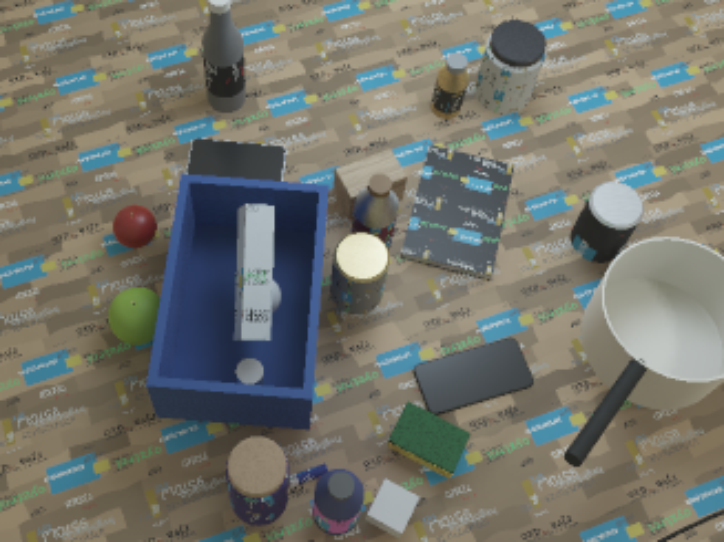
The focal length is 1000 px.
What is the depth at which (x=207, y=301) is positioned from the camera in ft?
4.52

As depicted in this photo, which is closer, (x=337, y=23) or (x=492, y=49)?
(x=492, y=49)

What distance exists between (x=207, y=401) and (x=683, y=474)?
0.61 metres

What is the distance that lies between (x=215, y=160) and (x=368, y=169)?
0.771 ft

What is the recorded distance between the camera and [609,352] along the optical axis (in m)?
1.31

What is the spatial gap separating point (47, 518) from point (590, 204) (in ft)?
2.66

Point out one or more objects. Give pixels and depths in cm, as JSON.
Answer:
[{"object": "can", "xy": [359, 273], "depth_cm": 129.4}, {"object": "bottle", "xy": [450, 87], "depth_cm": 147.3}, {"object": "block", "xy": [392, 507], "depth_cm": 124.6}]

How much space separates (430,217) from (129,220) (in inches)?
16.83

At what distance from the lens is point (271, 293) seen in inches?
50.46

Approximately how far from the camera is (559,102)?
1574mm

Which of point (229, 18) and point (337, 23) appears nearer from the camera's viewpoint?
point (229, 18)

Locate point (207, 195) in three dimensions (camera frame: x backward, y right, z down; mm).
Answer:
(-1355, -212, -103)

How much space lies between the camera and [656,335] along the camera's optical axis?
140.4 centimetres

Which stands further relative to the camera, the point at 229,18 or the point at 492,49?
the point at 492,49

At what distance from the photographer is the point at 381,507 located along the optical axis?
124.5cm

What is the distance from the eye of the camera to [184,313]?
4.485 ft

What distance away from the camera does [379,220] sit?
131.6 cm

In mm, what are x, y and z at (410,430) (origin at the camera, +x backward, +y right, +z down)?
(-1292, 61, 201)
